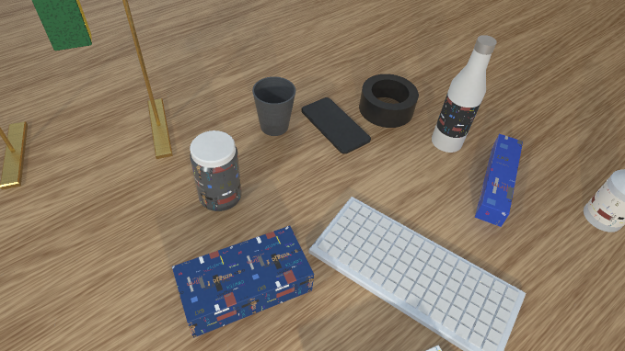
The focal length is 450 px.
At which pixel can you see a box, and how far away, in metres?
(499,181), 0.789 metres

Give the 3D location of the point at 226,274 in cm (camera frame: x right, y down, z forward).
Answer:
(-11.9, 13.7, 62.9)

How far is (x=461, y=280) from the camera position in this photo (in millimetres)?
686

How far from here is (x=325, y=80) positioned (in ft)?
3.292

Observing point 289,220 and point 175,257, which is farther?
point 289,220

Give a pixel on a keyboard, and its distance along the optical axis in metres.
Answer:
[422, 279], 0.683 metres

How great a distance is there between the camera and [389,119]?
35.39 inches

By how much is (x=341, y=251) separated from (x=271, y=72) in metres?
0.486

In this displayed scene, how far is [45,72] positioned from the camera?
38.22 inches

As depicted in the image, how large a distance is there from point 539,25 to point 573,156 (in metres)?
0.484

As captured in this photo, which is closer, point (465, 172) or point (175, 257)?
point (175, 257)

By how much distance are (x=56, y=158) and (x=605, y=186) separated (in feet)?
3.114

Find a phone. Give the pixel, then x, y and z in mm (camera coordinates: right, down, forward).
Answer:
(336,125), at (48, -100, 900)

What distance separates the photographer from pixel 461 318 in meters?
0.652

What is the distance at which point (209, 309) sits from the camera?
1.953ft

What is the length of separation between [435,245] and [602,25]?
914mm

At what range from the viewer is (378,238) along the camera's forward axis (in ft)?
2.380

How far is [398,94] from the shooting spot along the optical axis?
0.957 metres

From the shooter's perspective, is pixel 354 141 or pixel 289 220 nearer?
pixel 289 220

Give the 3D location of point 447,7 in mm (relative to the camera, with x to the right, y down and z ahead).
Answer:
(371, -460, 1236)
